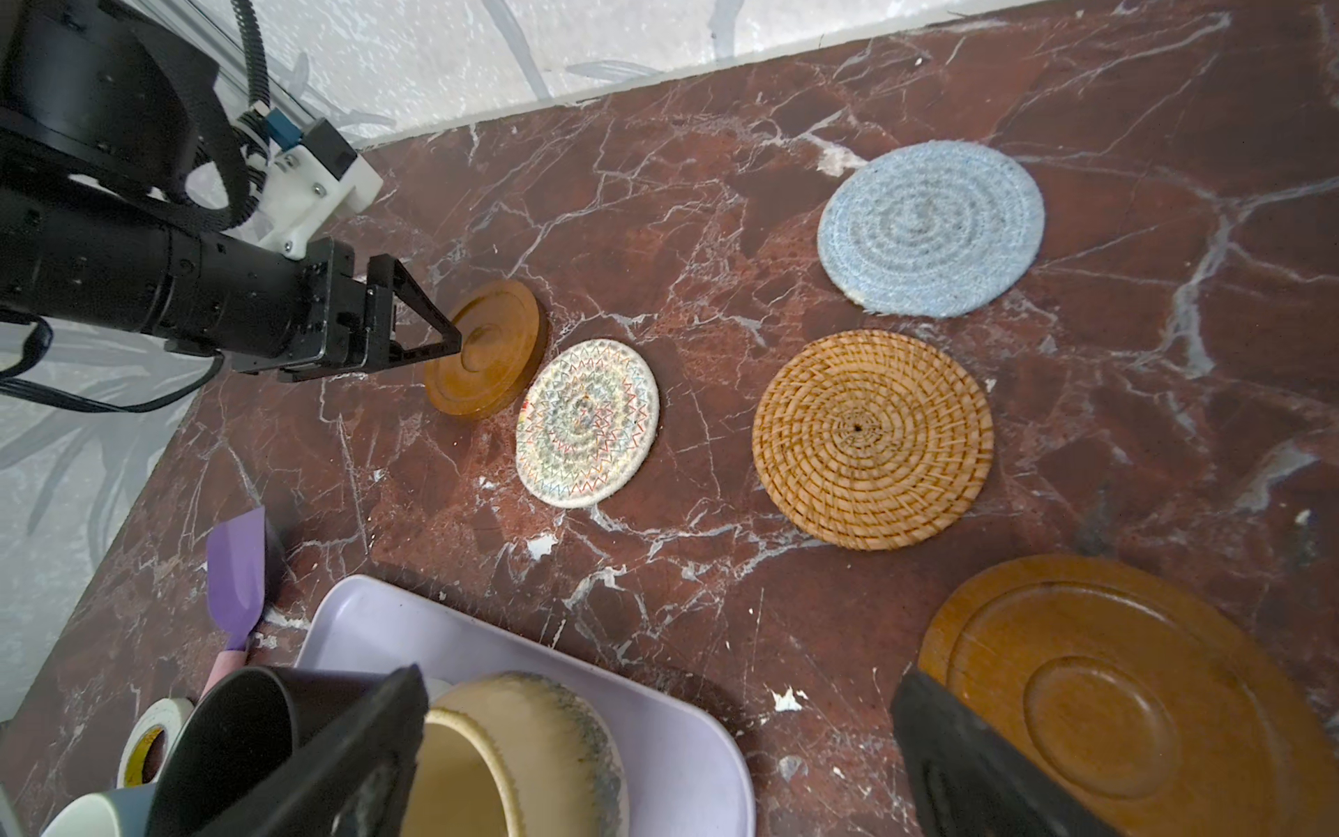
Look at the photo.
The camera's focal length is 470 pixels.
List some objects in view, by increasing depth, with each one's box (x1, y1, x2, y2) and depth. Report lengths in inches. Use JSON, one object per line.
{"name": "brown wooden plate", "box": [919, 555, 1339, 837], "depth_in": 6.3}
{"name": "beige ceramic pot", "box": [401, 672, 628, 837], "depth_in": 6.4}
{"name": "lavender plastic tray", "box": [295, 575, 755, 837], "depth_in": 8.3}
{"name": "black cup", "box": [146, 667, 385, 837], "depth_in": 8.7}
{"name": "woven rattan coaster", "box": [752, 330, 993, 550], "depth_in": 9.1}
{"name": "multicolored round coaster", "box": [818, 141, 1045, 317], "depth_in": 9.9}
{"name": "multicolored round coaster", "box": [516, 339, 660, 508], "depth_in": 11.8}
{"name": "tape roll", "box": [116, 698, 193, 788], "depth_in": 14.1}
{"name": "purple spatula", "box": [202, 507, 267, 695], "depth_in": 15.0}

